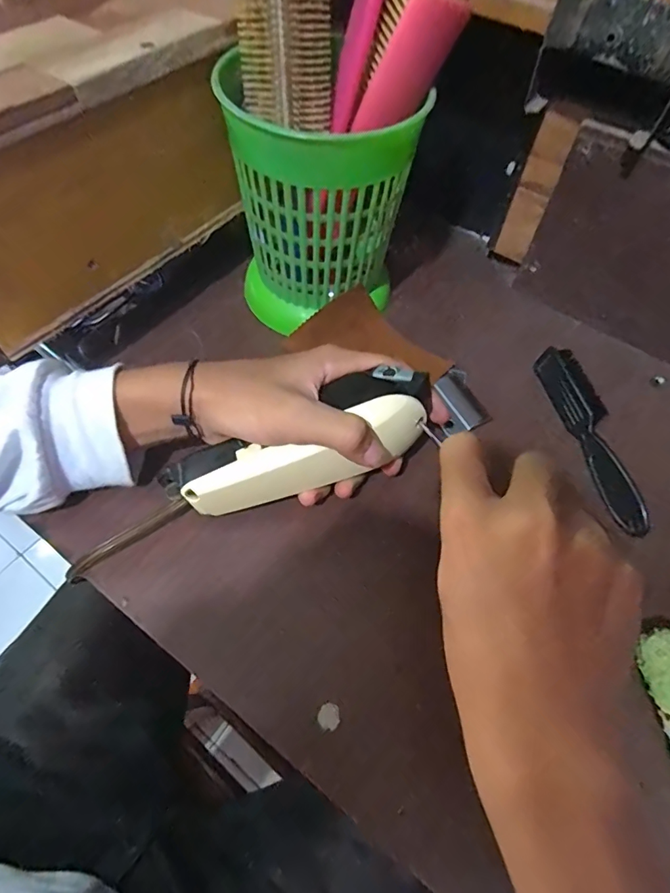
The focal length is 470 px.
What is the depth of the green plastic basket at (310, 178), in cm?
32.2
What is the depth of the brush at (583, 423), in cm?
31.8
